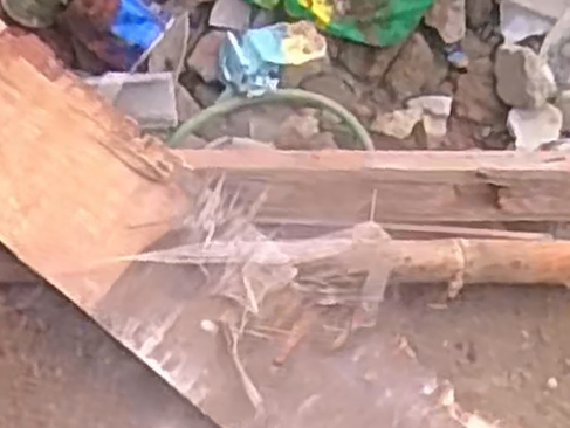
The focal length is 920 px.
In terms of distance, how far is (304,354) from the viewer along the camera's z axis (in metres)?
1.183

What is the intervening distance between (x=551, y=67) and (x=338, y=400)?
58.6 cm

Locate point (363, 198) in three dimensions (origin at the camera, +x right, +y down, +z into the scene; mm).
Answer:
(107, -22, 1264)

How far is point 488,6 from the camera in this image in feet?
4.436

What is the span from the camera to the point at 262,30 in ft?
4.333

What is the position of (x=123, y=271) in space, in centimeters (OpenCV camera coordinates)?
(-20.3, 7.2, 116.6)

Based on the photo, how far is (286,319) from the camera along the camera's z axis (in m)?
1.179

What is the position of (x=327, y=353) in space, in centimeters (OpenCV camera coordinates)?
(5.3, 17.7, 119.1)

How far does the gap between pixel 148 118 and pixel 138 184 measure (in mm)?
136

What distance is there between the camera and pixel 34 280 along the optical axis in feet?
4.030

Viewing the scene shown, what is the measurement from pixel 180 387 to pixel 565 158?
0.606 meters

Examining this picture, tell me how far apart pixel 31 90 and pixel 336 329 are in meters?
0.499

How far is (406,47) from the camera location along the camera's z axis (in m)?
1.360

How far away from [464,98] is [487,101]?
3.5cm

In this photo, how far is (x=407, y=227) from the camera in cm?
129.1

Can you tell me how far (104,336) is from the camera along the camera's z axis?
1.227m

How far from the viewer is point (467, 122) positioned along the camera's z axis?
4.542ft

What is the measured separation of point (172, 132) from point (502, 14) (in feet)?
1.694
